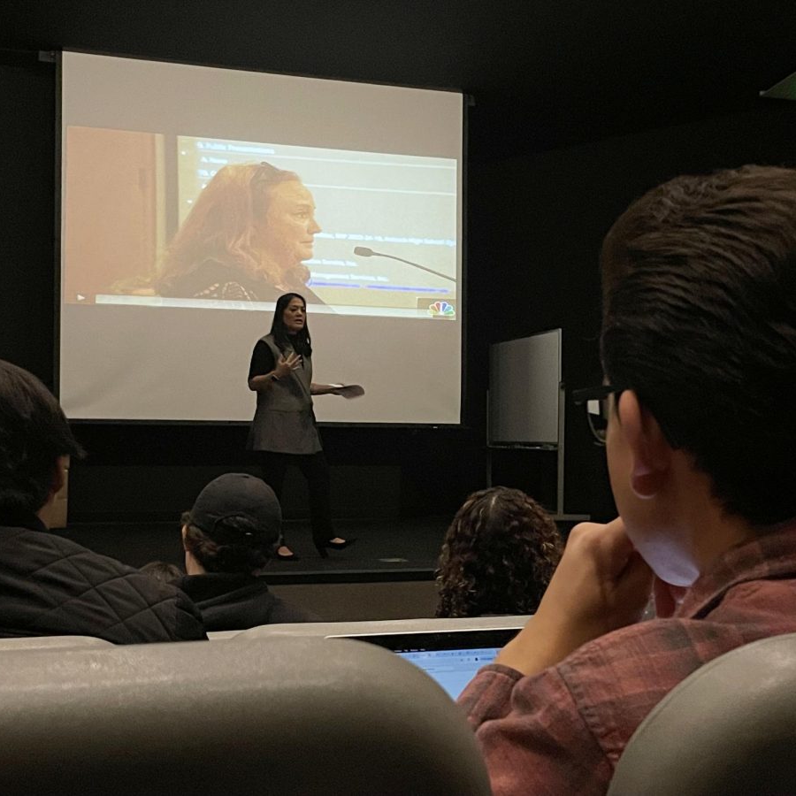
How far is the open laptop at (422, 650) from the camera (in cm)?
106.4
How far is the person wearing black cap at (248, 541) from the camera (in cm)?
197.6
